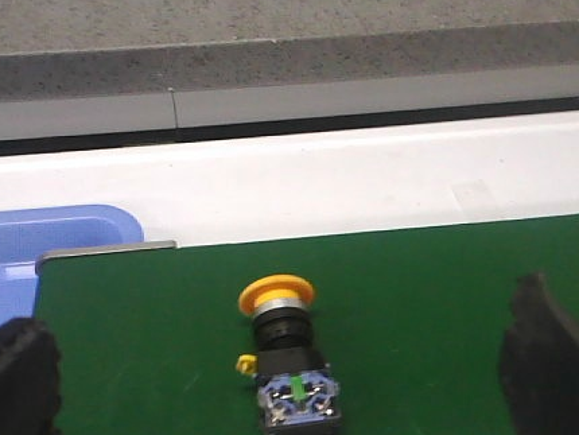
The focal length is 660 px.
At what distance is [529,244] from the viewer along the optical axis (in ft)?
1.272

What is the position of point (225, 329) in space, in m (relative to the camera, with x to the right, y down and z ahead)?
(-0.034, 0.058, 0.347)

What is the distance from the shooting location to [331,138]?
0.558 meters

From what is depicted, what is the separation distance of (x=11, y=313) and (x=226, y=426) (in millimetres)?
195

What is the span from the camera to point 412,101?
1.792 feet

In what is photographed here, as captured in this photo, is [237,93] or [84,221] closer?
[84,221]

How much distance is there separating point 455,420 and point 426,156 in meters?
0.273

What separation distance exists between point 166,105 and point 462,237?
26.0 cm

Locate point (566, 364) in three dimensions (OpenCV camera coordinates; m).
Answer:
(0.036, 0.019, 0.089)

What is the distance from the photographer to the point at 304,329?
1.052 feet

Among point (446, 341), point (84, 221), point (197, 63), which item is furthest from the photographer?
point (197, 63)

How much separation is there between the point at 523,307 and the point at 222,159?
450mm

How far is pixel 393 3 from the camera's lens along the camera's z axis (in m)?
0.530

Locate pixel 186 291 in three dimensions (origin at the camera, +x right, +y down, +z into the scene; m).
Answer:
(-0.057, 0.041, 0.363)

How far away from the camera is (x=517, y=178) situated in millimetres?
526

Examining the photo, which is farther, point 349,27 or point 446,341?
point 349,27

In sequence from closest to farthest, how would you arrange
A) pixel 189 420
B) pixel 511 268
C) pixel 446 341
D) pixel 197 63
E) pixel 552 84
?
pixel 189 420 < pixel 446 341 < pixel 511 268 < pixel 197 63 < pixel 552 84

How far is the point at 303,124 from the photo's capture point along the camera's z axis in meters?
0.558

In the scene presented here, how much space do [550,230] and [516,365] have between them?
0.316 metres

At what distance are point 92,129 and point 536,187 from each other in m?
0.356

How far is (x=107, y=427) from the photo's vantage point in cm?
30.9

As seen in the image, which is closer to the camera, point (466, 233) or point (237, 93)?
point (466, 233)

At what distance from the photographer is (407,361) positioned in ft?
1.098
